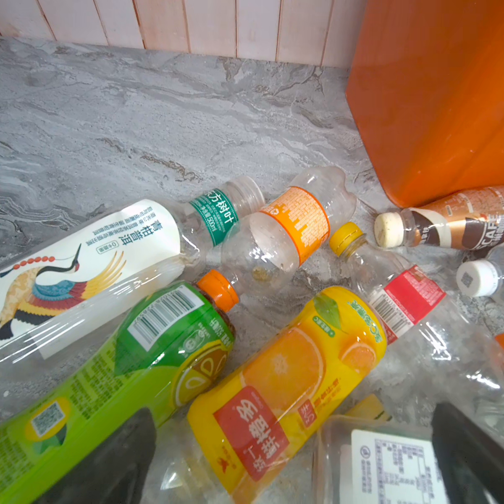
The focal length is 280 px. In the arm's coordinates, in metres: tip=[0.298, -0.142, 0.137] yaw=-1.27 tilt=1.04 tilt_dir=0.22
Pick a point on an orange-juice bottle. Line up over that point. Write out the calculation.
Orange-juice bottle: pixel (224, 452)
Where the gripper would land: (273, 434)
Offset right in the image ≈ -0.024 m
Offset up in the image ≈ -0.007 m
Image right, in the arm's axes = (cos(yaw), sin(yaw)) = (cos(-1.27), sin(-1.27)) = (0.296, -0.955)
Image up, in the arm's axes = (-sin(yaw), cos(yaw)) = (0.955, 0.296)
Move = offset right × image right + offset up × image up = -0.024 × (0.296, -0.955) + (-0.007) × (0.955, 0.296) = (-0.014, 0.021) m
Goal = tip + move = (0.298, -0.142) + (-0.014, 0.021) = (0.284, -0.121) m
Length of the move = √((-0.014)² + 0.021²) = 0.025 m
Already lined up (within 0.02 m)? 0.025 ≥ 0.02, so no
